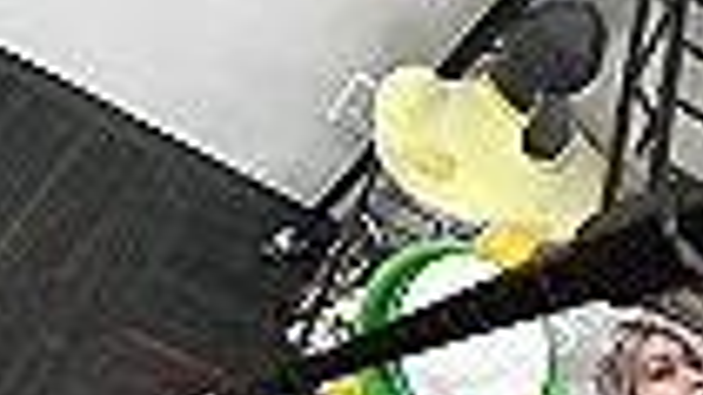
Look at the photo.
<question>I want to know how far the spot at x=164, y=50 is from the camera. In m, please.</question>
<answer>0.858 m</answer>
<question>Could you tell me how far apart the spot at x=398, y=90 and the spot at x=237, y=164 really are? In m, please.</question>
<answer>0.601 m</answer>
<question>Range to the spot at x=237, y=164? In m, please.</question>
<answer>1.066 m</answer>
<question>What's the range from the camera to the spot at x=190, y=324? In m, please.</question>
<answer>1.086 m</answer>
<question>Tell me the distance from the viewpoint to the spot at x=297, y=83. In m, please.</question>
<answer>0.805 m</answer>
